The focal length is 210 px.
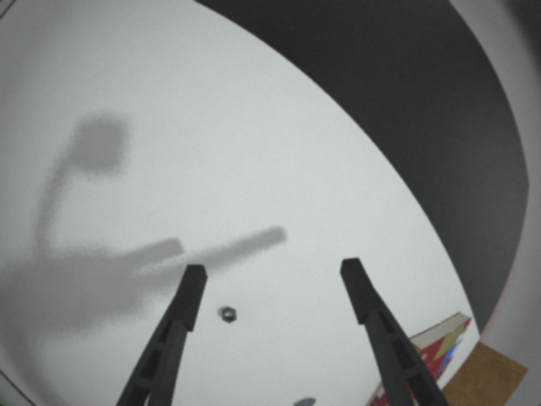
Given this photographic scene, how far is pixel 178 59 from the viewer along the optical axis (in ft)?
0.35

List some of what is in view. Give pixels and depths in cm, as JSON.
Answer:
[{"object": "book", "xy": [435, 348], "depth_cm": 15.4}, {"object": "coin", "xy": [305, 402], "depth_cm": 14.7}, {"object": "nut", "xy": [226, 317], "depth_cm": 12.4}]

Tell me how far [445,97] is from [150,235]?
6.640ft

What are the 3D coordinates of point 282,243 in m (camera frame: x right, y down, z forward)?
(0.008, 0.026, 0.130)

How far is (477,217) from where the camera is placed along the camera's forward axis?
1325mm

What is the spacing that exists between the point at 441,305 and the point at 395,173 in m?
0.20

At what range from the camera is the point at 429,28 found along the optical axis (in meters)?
1.10

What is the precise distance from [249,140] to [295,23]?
1216mm

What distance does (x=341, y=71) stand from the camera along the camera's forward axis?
3.049ft

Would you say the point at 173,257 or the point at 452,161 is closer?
the point at 173,257

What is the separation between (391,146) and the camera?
3.342 feet

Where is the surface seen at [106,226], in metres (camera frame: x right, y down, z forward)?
(-0.107, 0.015, 0.106)

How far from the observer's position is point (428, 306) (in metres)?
0.17

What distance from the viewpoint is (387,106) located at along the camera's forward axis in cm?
100.1

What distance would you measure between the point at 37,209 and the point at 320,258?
0.22 meters

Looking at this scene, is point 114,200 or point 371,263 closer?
point 114,200

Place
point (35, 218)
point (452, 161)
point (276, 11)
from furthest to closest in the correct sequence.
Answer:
point (452, 161)
point (276, 11)
point (35, 218)

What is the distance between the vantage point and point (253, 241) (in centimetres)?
12.7
